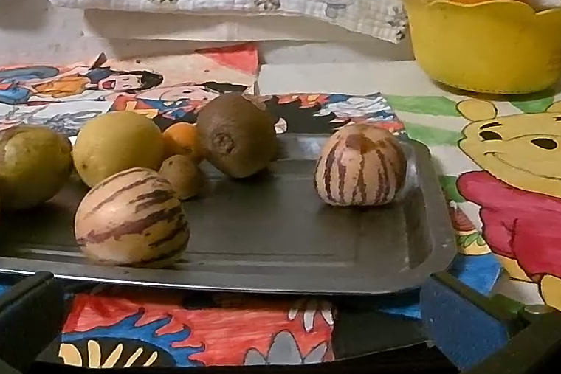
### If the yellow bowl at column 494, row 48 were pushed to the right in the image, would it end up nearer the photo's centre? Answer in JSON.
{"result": "no"}

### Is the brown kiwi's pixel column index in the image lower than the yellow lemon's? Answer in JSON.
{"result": "no"}

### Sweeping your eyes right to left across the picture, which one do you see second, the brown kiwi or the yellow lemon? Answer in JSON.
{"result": "the yellow lemon"}

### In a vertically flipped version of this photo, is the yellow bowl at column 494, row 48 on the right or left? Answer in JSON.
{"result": "right"}

